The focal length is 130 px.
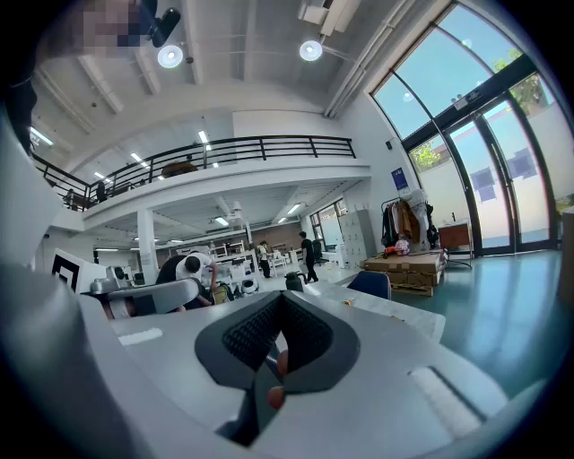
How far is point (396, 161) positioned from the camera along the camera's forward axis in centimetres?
234.9

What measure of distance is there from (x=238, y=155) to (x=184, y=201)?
4.802 ft

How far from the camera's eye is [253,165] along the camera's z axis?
2.376 meters

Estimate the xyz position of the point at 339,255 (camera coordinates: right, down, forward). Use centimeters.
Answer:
(196.1, 106.3, 457.6)

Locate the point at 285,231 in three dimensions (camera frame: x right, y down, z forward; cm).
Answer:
(6.1, 31.1, 647.3)

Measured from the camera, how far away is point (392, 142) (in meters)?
2.288

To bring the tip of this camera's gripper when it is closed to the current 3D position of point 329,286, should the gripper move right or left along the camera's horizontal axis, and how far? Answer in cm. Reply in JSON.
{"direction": "right", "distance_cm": 42.0}

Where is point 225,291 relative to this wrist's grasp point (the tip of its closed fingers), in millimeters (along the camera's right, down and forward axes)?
(-819, 885, 1605)

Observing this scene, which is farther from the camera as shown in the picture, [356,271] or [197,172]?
[356,271]

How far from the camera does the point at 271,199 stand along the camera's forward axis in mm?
4219

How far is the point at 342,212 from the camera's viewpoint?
4.987 metres

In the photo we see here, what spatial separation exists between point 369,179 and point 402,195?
1.042 meters

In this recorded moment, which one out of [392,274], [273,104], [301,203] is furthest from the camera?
[301,203]

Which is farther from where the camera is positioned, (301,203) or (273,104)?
(301,203)

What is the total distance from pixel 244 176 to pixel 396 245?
3054 millimetres

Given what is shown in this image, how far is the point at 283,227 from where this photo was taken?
651.6 centimetres

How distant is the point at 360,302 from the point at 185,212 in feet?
14.461

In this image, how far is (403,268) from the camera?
5.128ft

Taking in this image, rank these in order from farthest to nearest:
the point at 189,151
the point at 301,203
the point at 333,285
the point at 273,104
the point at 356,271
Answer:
the point at 301,203
the point at 356,271
the point at 273,104
the point at 189,151
the point at 333,285

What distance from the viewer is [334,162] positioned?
282.2cm

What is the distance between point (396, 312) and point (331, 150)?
3.730m

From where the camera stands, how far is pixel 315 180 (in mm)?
2830

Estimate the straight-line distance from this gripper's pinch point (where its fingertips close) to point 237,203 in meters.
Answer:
2.614

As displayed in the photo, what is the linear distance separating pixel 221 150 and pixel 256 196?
5.023 ft

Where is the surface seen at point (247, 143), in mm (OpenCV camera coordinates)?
(-825, -1851, 2764)

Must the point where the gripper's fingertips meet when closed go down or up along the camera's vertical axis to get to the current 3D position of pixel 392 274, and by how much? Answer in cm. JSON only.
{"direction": "down", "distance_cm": 73.9}
